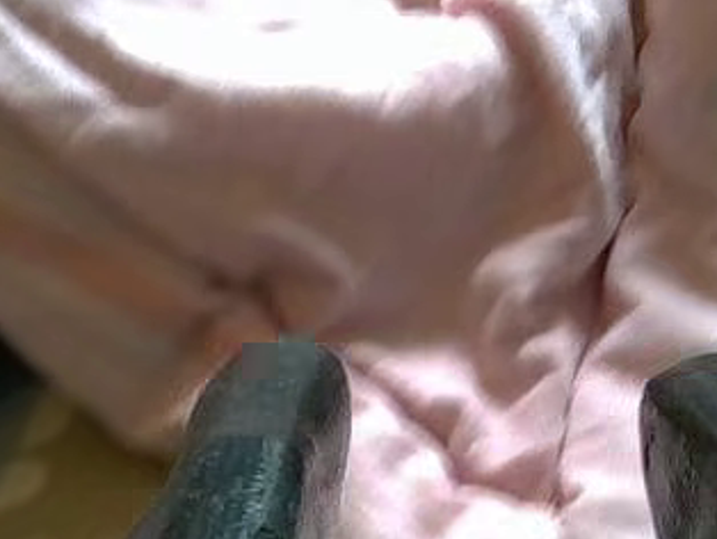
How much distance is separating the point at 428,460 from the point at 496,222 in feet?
0.205

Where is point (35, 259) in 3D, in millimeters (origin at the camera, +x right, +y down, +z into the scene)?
(-73, -2, 213)

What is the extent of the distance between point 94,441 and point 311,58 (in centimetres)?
10.7

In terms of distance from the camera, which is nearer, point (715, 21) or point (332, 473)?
point (332, 473)

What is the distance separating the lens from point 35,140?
8.08 inches

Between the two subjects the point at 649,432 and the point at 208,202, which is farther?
the point at 208,202

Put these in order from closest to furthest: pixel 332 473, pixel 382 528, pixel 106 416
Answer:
pixel 332 473 → pixel 382 528 → pixel 106 416

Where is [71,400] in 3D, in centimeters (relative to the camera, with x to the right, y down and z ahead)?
(-7.2, 3.3, 23.4)

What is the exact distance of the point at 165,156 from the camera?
20.7 centimetres

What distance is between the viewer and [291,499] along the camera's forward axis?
67mm

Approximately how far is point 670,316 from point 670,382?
0.133m

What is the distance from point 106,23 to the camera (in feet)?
0.699

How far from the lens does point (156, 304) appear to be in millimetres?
215

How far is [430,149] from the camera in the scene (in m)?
0.224

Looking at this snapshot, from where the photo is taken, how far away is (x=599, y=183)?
23.0 cm

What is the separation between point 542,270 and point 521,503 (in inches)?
2.36

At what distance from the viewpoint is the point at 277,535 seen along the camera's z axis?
63 millimetres

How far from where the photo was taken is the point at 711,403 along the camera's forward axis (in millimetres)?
83

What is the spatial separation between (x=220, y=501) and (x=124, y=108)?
155mm

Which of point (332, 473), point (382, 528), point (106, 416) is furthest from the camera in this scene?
point (106, 416)

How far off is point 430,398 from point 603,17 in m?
0.111

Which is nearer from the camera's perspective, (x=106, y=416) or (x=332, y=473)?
(x=332, y=473)

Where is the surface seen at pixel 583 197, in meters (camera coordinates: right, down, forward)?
(0.056, -0.018, 0.230)
